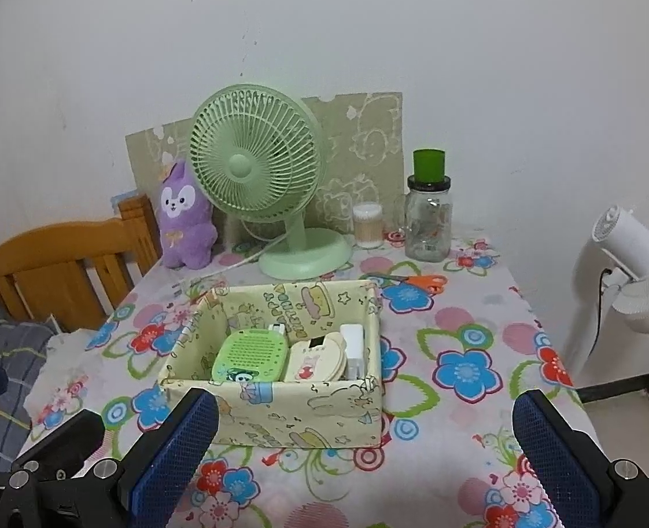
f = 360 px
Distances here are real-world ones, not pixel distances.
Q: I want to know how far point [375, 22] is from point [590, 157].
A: 529 millimeters
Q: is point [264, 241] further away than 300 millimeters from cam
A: yep
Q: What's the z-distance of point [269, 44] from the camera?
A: 575 millimeters
